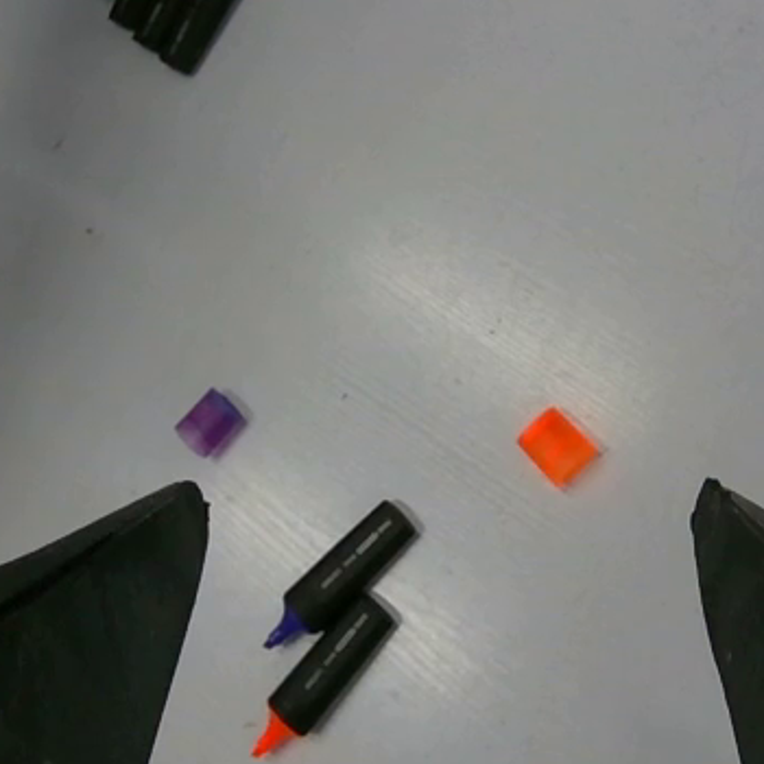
- What's the distance to the purple cap @ [208, 426] from the camera position in centimeters? No need to be exact. Digits only.
= 47
- Report the depth value at the orange cap @ [553, 437]. Measure in centimeters. No need to be exact. Digits only.
= 42
- Which way is the orange cap @ [553, 437] from the gripper, left or right?
= right
